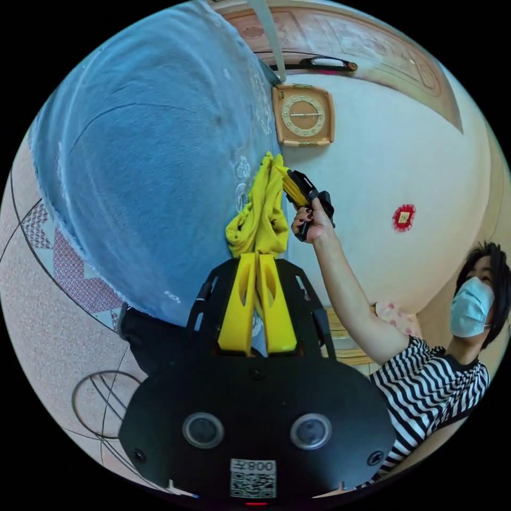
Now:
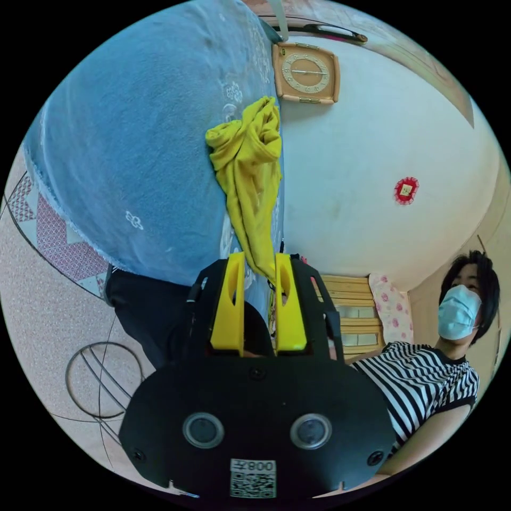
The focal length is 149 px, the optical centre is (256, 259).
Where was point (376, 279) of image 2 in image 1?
[382, 307]
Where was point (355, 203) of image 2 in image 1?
[356, 236]
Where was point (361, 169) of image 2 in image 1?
[359, 204]
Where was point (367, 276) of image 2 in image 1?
[373, 305]
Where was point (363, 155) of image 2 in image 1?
[360, 190]
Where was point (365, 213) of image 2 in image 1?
[367, 245]
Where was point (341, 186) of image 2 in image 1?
[342, 222]
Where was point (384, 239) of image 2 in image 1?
[387, 267]
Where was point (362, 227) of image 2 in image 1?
[365, 258]
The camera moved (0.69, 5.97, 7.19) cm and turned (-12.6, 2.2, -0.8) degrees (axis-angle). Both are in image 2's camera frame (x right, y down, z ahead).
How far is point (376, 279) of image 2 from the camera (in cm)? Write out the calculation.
Match in image 1: (382, 307)
Lens distortion: too large to triangulate
Estimated depth ≈ 258.6 cm
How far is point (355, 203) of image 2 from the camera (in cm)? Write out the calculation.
Match in image 1: (356, 236)
Lens distortion: too large to triangulate
Estimated depth ≈ 147.9 cm
